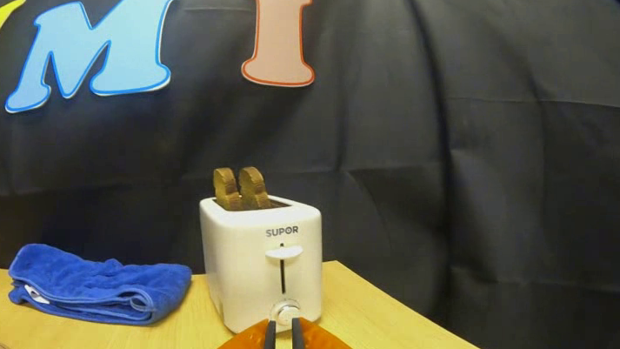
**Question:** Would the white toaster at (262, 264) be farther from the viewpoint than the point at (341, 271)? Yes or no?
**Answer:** No

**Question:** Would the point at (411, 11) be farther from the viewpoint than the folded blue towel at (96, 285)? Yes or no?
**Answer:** Yes

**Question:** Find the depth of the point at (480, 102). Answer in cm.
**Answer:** About 45.6 cm

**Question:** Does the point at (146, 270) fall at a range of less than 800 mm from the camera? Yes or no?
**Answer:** Yes

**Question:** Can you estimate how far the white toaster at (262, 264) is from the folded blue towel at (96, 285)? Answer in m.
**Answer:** About 0.277 m

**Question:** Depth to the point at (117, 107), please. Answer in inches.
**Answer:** About 14.6 in

